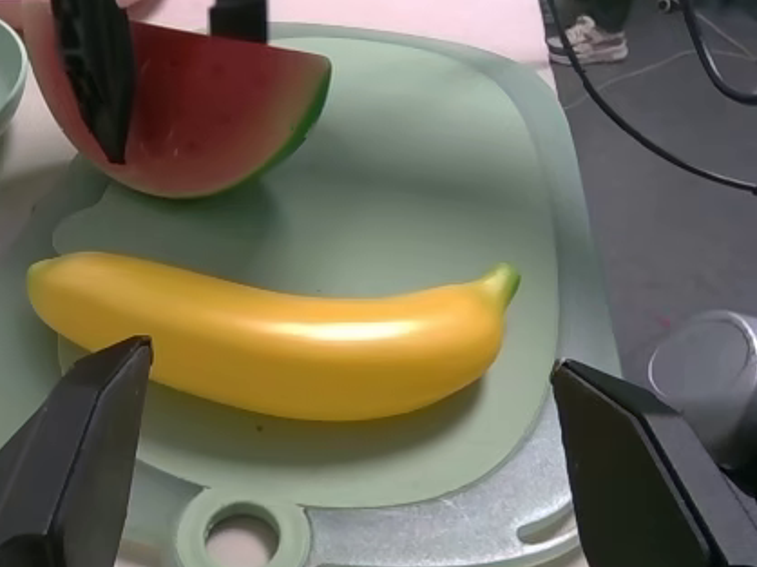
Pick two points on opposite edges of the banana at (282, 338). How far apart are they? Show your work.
Actual size ≈ 13.2 cm
Opposite edges: (55, 331), (500, 345)
Size in pixels = √((500 - 55)² + (345 - 331)²) = 445 px
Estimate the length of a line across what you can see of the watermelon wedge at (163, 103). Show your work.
Actual size ≈ 6.0 cm
Opposite edges: (145, 193), (179, 31)
Size in pixels = √((179 - 145)² + (193 - 31)²) = 166 px
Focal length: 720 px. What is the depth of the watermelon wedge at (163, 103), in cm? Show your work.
Depth = focal length × actual size / size in pixels = 720 × 6.0 / 166 = 26.0 cm
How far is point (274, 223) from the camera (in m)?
0.282
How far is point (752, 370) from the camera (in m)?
0.423
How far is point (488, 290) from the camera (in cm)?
21.8
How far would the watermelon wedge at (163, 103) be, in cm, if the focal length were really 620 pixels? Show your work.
Depth = focal length × actual size / size in pixels = 620 × 6.0 / 166 = 22.4 cm
